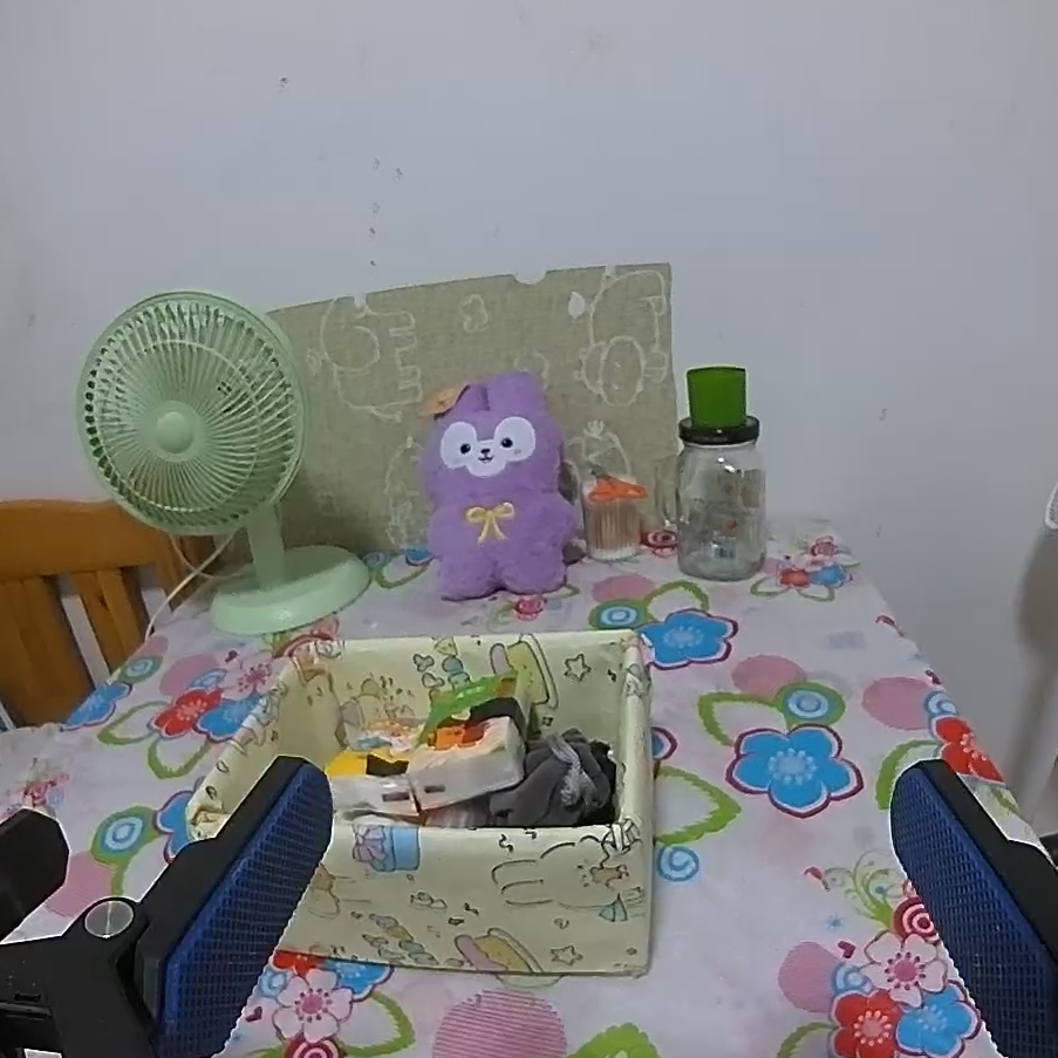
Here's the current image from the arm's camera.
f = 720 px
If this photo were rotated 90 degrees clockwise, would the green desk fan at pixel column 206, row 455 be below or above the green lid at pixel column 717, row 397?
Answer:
Above
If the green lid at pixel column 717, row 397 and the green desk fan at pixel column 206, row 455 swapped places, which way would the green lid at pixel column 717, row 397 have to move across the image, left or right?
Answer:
Left
